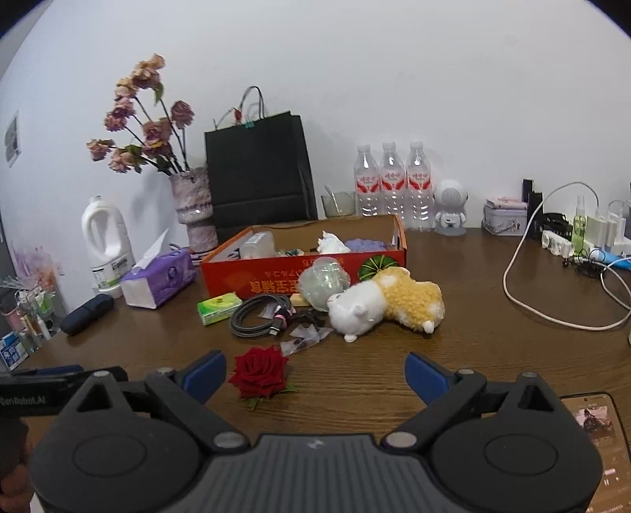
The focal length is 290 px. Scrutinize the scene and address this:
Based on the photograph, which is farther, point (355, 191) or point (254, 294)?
point (355, 191)

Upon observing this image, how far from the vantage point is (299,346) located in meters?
0.336

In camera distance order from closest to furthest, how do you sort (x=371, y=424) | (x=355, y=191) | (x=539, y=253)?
(x=371, y=424)
(x=539, y=253)
(x=355, y=191)

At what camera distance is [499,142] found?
22.69 inches

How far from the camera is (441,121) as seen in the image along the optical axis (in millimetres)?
598

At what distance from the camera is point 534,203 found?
1.760 ft

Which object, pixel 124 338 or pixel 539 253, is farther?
pixel 539 253

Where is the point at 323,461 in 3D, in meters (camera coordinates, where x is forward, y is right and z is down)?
(0.050, 0.001, 0.035)

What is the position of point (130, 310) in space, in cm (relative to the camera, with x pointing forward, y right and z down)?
(50.4, -37.7, 5.2)

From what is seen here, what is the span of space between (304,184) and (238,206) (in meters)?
0.177

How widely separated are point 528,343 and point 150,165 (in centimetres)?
111.4

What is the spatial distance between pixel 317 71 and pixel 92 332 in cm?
79.0

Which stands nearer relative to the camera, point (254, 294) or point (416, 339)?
point (416, 339)

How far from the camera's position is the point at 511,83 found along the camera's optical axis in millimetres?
490

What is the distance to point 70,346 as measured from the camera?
0.399m

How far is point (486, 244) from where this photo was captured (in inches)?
22.34

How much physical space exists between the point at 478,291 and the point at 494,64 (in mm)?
608

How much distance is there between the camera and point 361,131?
661mm

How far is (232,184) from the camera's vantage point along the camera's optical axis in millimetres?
684

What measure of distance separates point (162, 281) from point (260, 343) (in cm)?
27.4

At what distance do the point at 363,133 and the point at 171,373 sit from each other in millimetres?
722

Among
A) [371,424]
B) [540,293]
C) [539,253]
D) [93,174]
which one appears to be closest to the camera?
[371,424]

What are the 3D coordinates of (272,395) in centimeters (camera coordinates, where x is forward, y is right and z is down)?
(27.3, -4.5, 10.9)
